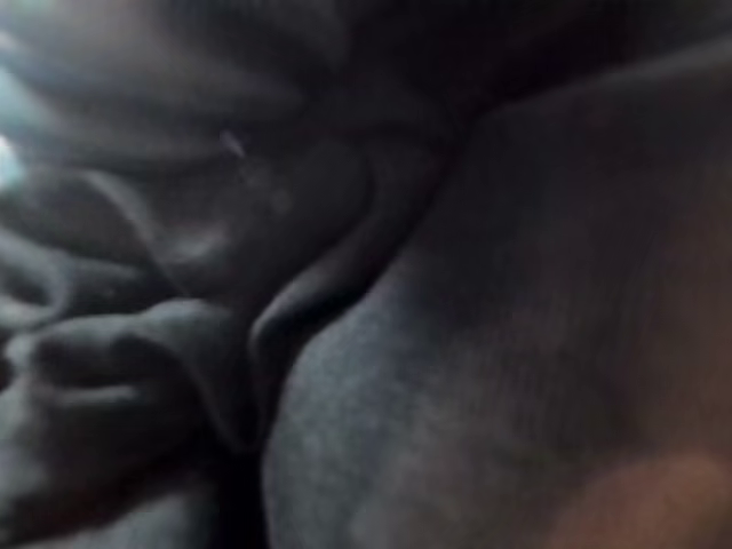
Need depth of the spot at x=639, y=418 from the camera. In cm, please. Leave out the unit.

7.3

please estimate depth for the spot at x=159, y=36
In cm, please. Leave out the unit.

8.2

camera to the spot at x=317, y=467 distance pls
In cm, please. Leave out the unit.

9.5

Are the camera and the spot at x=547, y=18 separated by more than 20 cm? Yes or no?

no

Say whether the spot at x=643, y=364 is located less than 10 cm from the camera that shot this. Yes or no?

yes

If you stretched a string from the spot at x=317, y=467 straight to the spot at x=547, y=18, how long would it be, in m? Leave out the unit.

0.123

